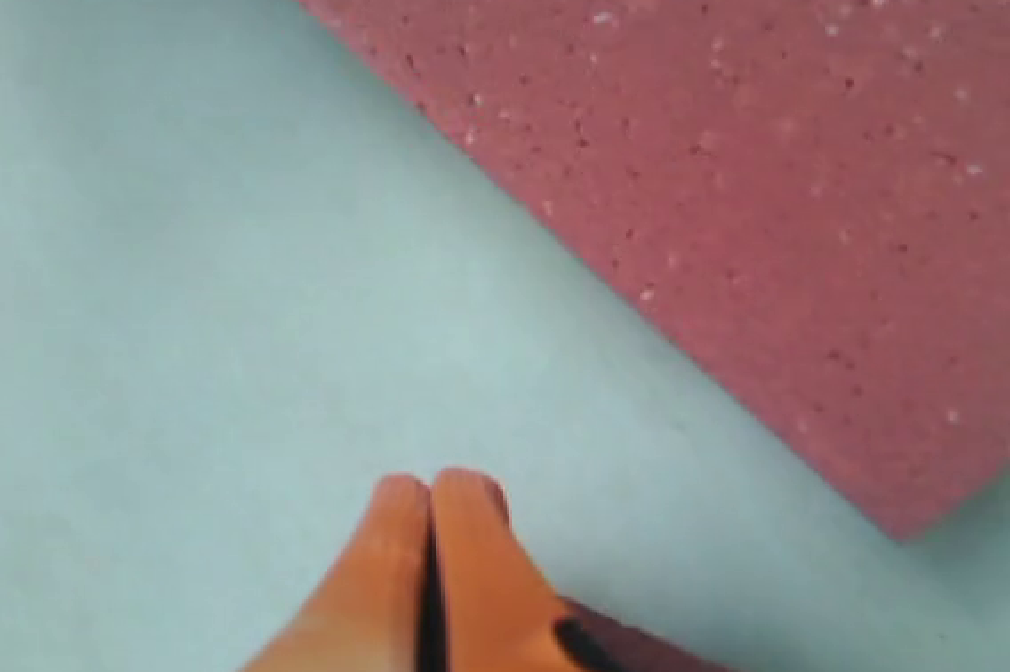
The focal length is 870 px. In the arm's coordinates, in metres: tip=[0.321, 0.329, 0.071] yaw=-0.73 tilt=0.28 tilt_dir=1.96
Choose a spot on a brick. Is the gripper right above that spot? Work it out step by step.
Brick: pixel (728, 148)
Going straight down, the gripper lands at: (518, 370)
Gap right in the image ≈ 0.036 m
Gap up in the image ≈ 0.053 m
Image right, in the arm's axes = (cos(yaw), sin(yaw)) = (cos(-0.73), sin(-0.73)) = (0.745, -0.667)
Image up, in the arm's axes = (-sin(yaw), cos(yaw)) = (0.667, 0.745)
Move = gap right · image right + gap up · image up = 0.036 · (0.745, -0.667) + 0.053 · (0.667, 0.745) = (0.062, 0.015) m
Target = tip + move = (0.321, 0.329) + (0.062, 0.015) = (0.383, 0.344) m
Distance to move = √(0.062² + 0.015²) = 0.064 m
Lined up (within 0.02 m)? 0.064 ≥ 0.02, so no
